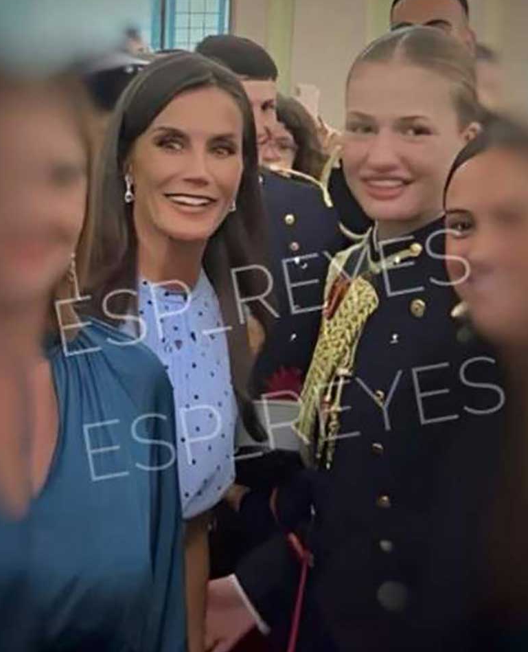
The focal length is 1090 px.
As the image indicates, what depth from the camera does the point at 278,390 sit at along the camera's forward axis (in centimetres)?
83

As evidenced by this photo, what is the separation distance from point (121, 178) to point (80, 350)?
5.3 inches

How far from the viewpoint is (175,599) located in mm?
851

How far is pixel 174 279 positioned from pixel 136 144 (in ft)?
0.34

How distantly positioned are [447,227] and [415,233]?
0.02m

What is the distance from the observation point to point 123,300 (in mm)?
821

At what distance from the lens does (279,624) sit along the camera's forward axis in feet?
2.84

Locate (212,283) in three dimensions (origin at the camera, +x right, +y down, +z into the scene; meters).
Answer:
(-0.04, -0.03, 0.82)

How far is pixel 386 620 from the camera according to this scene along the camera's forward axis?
0.83 meters

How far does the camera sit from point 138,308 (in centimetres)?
82

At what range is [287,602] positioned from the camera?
2.83ft

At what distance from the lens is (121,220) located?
0.80m

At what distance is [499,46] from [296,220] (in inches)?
7.5

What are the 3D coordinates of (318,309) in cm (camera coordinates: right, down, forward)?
(4, -1, 82)

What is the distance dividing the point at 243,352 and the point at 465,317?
170 mm

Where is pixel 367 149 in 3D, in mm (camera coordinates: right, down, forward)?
(74, -126, 778)

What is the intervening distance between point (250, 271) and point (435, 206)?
15cm

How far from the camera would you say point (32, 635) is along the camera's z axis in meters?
0.81
